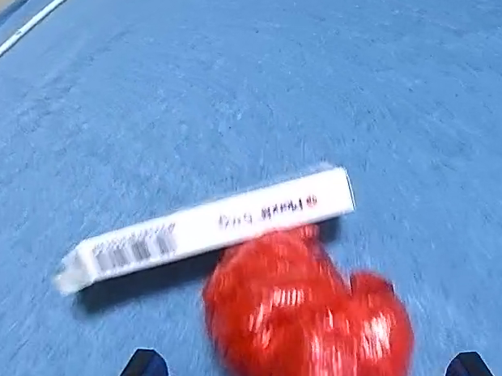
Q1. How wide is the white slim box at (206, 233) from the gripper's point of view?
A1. 0.017 metres.

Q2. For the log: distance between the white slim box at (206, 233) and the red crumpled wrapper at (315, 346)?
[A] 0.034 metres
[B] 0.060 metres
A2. B

